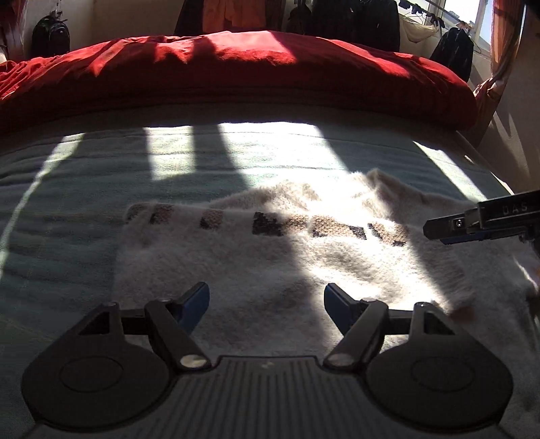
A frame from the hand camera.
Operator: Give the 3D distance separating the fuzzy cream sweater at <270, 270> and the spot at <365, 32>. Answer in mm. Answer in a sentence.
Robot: The distance from the fuzzy cream sweater at <270, 270> to the spot at <365, 32> is 2184 mm.
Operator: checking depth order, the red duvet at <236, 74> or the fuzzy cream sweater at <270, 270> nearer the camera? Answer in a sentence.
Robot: Comparing the red duvet at <236, 74> with the fuzzy cream sweater at <270, 270>, the nearer to the camera is the fuzzy cream sweater.
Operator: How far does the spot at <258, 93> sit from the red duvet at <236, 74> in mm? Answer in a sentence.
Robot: Going straight from the red duvet at <236, 74> to the spot at <258, 93> covers 67 mm.
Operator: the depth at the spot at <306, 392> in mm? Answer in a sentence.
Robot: The camera is separated from the spot at <306, 392> by 49 mm.
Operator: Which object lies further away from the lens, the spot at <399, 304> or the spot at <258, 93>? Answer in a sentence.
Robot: Of the spot at <399, 304> and the spot at <258, 93>, the one farther from the camera is the spot at <258, 93>.
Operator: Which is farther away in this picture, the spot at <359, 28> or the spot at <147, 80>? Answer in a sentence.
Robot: Given the spot at <359, 28> and the spot at <147, 80>, the farther one from the lens is the spot at <359, 28>.
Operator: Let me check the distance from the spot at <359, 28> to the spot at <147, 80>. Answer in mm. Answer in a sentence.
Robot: In the real scene, the spot at <359, 28> and the spot at <147, 80> are separated by 1919 mm, point to point.
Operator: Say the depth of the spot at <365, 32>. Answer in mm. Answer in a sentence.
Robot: The depth of the spot at <365, 32> is 1452 mm.
